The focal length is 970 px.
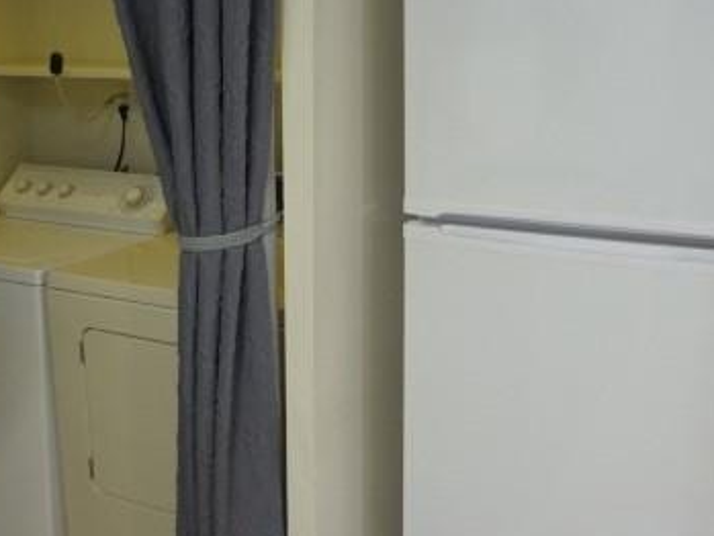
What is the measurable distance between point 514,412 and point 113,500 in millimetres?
1066

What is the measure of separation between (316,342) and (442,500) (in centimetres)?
43

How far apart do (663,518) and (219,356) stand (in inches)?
34.2

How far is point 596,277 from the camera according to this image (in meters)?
1.73

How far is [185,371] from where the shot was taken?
1.87 meters

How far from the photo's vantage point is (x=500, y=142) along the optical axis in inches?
69.8

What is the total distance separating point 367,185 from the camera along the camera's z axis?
2012 millimetres

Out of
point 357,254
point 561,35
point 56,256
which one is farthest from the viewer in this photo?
point 56,256

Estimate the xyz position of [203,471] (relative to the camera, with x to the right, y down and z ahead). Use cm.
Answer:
(-30, 40, 189)

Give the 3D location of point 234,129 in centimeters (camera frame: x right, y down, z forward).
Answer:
(-22, -25, 175)

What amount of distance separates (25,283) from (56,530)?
25.9 inches

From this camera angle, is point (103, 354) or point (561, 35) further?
point (103, 354)

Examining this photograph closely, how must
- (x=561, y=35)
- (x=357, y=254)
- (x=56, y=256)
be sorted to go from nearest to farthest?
(x=561, y=35), (x=357, y=254), (x=56, y=256)

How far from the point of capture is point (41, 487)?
2.44 metres

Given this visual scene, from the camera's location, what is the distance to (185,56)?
1.70 m

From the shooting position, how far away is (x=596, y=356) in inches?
69.6

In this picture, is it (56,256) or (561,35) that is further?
(56,256)

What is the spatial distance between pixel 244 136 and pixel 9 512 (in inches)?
53.4

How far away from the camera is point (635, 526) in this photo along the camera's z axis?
181 cm

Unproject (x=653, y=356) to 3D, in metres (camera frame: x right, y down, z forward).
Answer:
(0.52, 0.16, 1.72)

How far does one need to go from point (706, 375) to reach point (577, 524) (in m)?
0.39

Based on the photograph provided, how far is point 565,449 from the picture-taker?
183 centimetres

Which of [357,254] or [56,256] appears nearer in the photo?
[357,254]
